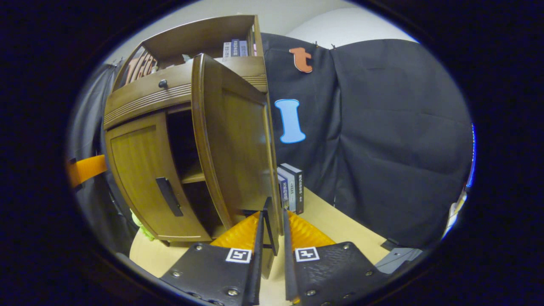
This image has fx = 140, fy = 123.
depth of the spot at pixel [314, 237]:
8.1 cm
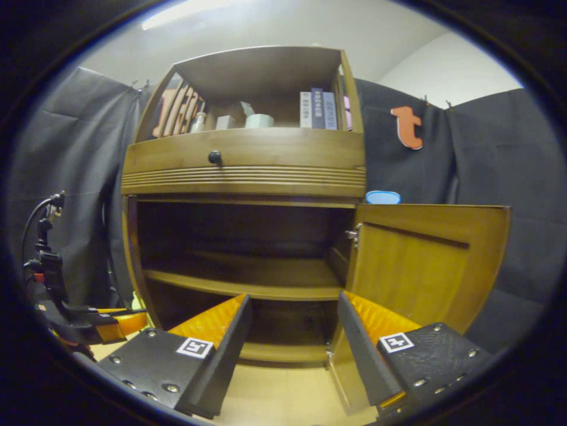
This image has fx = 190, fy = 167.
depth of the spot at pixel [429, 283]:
12.8 cm
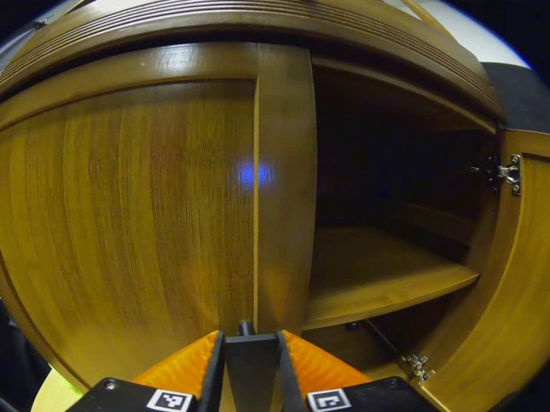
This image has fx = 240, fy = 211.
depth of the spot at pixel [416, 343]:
27.3 cm
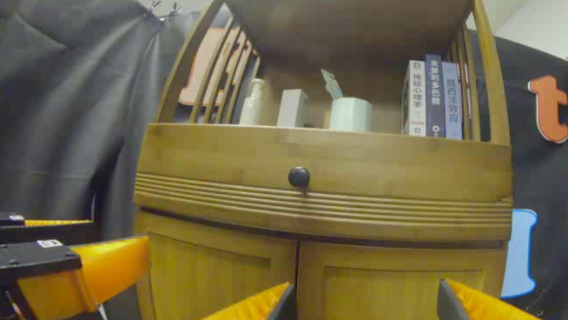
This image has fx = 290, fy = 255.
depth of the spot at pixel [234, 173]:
33.1 cm
